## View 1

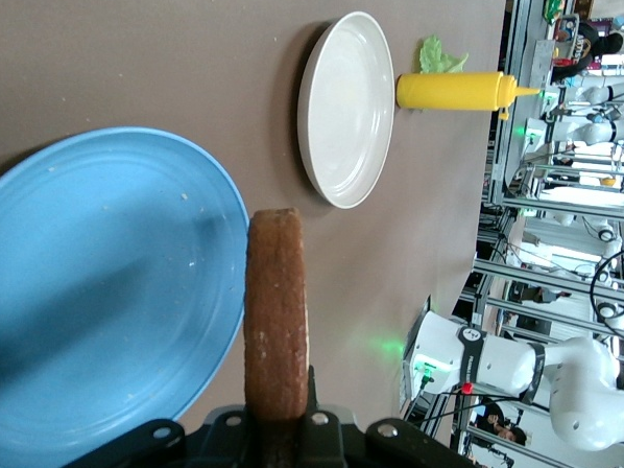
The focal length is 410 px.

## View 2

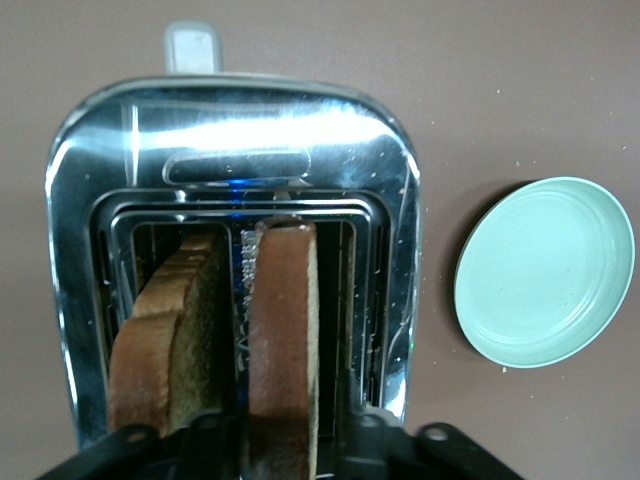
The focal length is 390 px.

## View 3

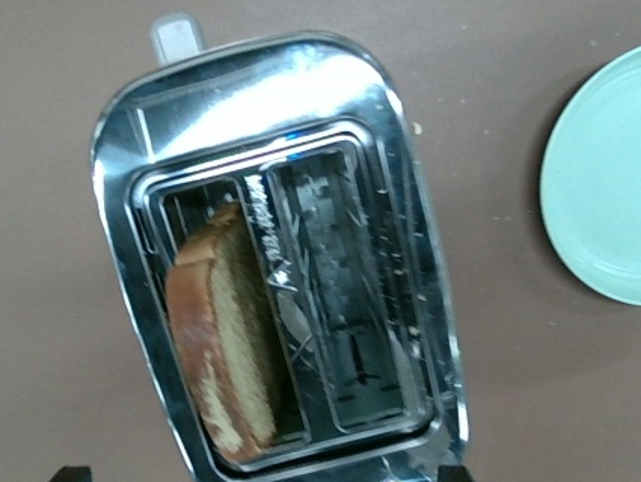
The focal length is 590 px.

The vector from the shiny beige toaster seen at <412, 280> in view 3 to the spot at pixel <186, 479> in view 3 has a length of 32 centimeters.
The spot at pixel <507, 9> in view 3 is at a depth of 43 centimeters.
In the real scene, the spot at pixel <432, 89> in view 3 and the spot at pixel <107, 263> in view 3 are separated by 28 centimeters, point to point.
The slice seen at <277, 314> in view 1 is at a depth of 12 centimeters.
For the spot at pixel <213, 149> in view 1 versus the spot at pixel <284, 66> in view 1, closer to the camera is the spot at pixel <213, 149> in view 1.
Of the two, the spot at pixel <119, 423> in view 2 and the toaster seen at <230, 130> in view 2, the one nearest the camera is the spot at pixel <119, 423> in view 2.
